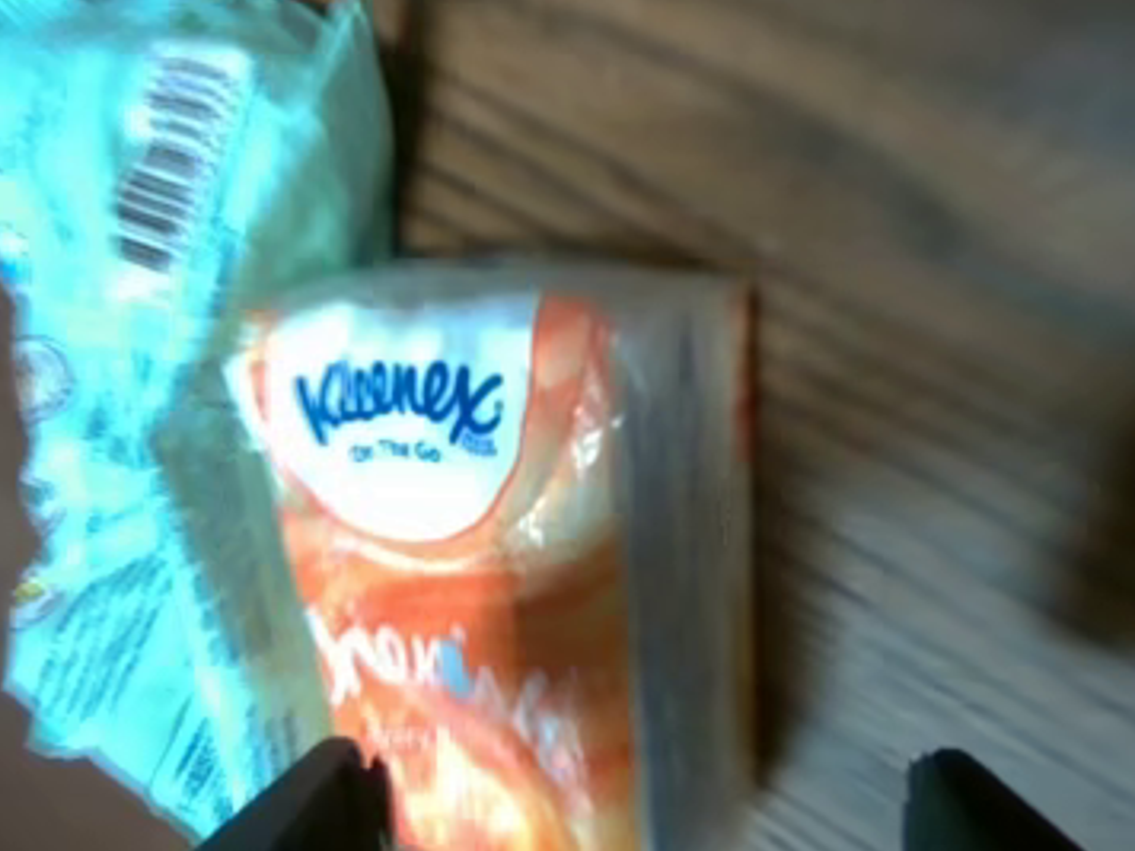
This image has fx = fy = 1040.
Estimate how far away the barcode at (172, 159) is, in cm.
11.6
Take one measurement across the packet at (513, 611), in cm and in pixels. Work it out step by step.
Real size: about 5.1 cm
Edges: (306, 613), (746, 610)
Size in the image = sqrt((746 - 306)^2 + (613 - 610)^2) = 440 px
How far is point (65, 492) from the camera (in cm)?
15.1
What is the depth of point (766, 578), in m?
0.12
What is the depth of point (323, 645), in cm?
12.0
